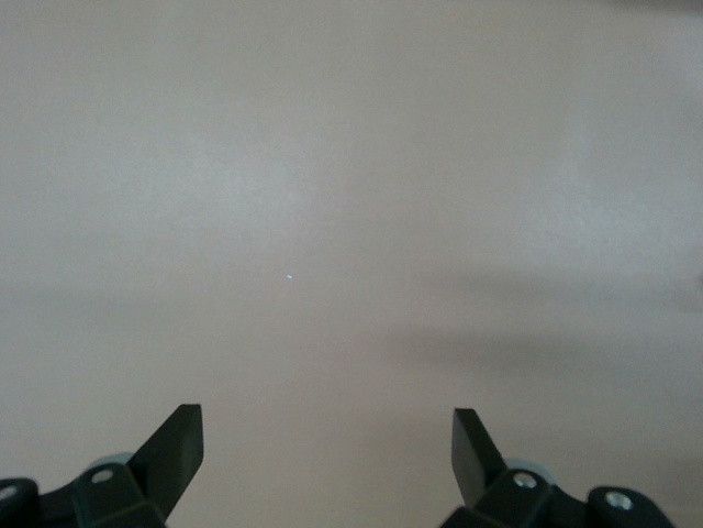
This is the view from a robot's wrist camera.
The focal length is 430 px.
Query: what depth is point x=650, y=351 at
I need it in metres.
Result: Roughly 0.539 meters from the viewpoint.
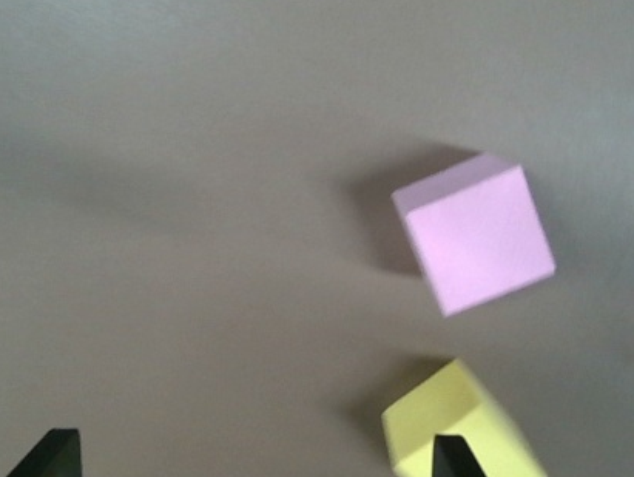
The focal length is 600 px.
Query: what depth is point x=361, y=453 at
I need it in metres.
Result: Roughly 0.405 meters from the viewpoint.
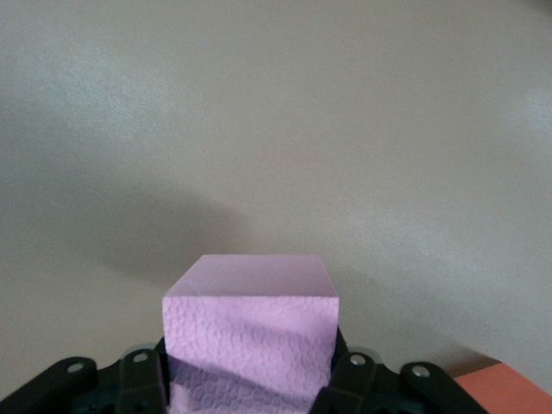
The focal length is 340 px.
Query: what depth is point x=45, y=48 at
I need it in metres.
Result: Roughly 0.245 meters from the viewpoint.
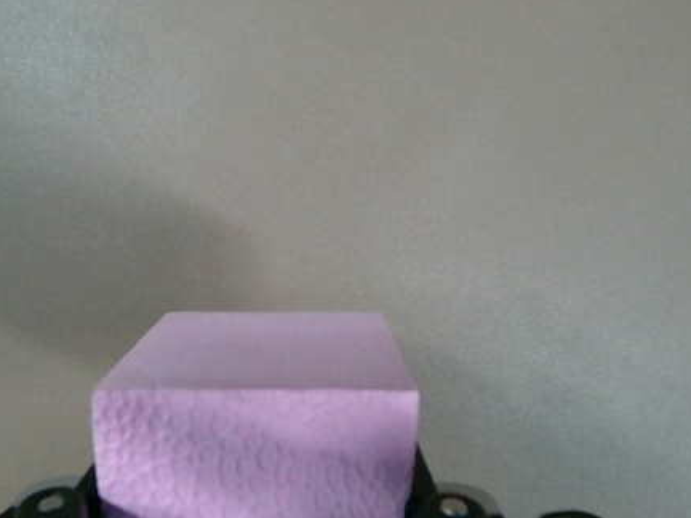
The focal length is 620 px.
Query: what depth is point x=152, y=208 at
I need it in metres.
Result: Roughly 0.253 meters from the viewpoint.
